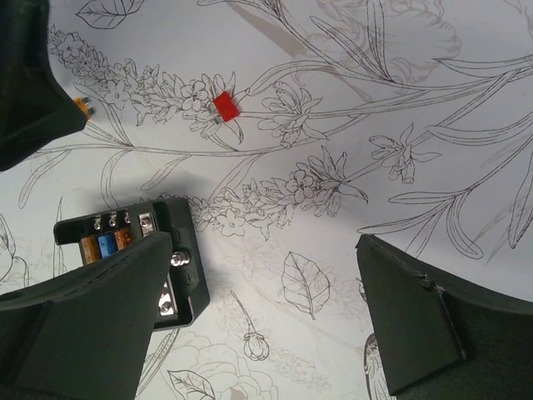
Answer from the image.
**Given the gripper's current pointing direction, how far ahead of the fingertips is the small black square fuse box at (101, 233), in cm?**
It's 4.5 cm.

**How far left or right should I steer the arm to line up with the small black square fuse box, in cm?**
I'd say 11.0 cm to the left.

